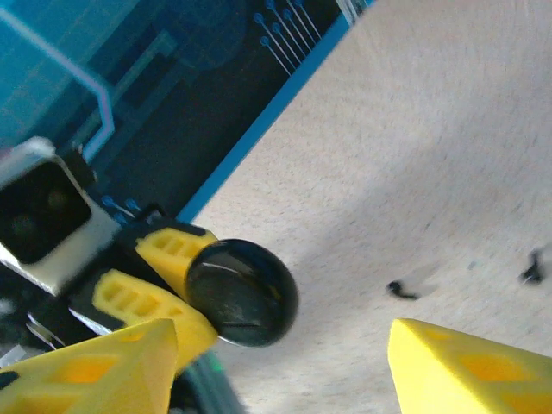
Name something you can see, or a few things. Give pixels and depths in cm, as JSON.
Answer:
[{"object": "pale speckled tabletop", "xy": [414, 155], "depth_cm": 43.9}]

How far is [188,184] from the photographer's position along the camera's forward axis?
2.377ft

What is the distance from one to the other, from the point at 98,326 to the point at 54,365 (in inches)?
3.40

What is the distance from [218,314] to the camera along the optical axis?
13.4 cm

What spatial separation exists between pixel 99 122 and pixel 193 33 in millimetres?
236

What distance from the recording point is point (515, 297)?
0.971ft

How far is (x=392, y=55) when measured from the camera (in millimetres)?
570

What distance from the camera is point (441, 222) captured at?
371mm

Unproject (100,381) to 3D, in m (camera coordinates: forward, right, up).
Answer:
(0.060, -0.032, -0.031)

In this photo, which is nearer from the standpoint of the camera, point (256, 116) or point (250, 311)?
point (250, 311)

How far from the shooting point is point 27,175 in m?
0.146

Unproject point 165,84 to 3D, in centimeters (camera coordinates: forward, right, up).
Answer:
(62.5, -20.8, 23.3)

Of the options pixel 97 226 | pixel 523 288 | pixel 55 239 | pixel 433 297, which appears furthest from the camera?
pixel 433 297

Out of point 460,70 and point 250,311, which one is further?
point 460,70

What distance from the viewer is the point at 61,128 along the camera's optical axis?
1.846ft

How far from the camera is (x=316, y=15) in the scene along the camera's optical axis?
740 millimetres

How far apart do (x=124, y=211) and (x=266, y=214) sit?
0.309 meters

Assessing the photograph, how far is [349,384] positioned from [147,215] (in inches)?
10.41
